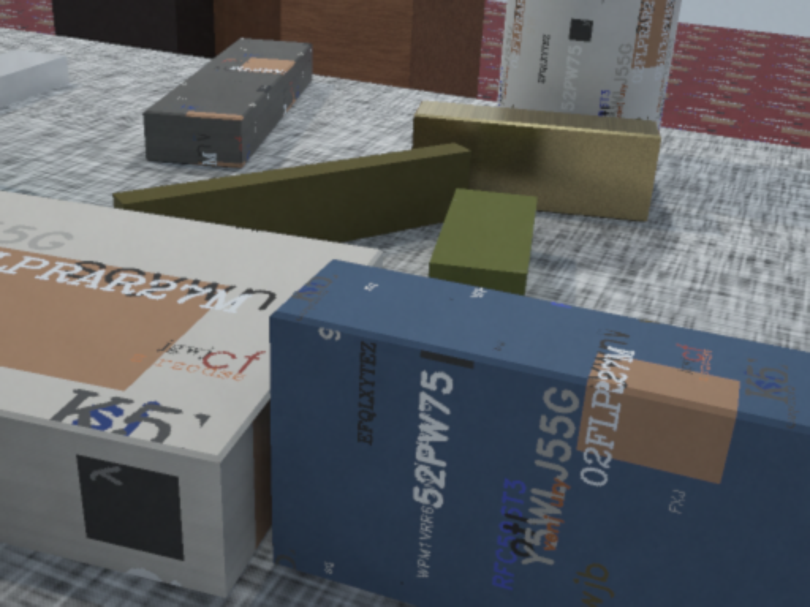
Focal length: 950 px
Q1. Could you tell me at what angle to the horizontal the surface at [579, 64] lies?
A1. About 90°

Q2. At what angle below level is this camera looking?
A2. About 26°

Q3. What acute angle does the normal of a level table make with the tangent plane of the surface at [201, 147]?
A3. About 0°

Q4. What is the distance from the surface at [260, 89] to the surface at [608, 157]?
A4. About 0.16 meters

